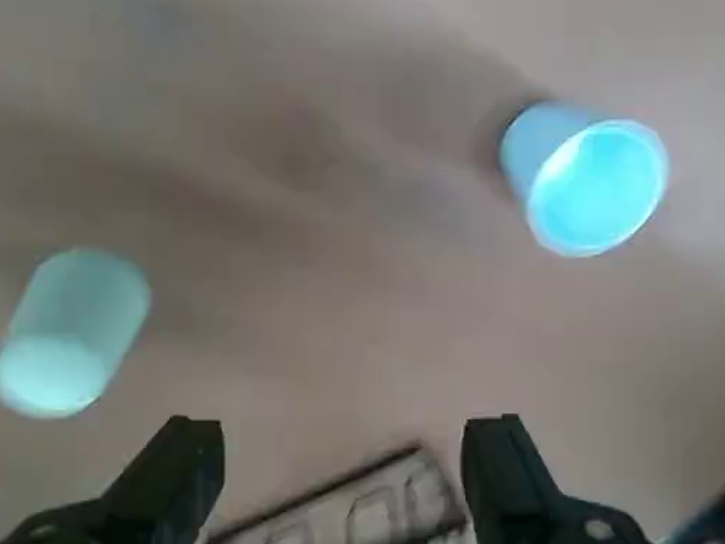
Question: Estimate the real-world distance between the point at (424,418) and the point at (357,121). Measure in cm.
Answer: About 26.9 centimetres.

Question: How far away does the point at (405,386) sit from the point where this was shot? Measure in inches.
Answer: About 18.4 inches.

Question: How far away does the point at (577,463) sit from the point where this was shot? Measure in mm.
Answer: About 550 millimetres.

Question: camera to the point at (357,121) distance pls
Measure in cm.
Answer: About 34.5 centimetres.

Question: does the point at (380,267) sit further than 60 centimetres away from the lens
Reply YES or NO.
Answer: NO.

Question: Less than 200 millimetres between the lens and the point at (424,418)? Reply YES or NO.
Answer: NO.

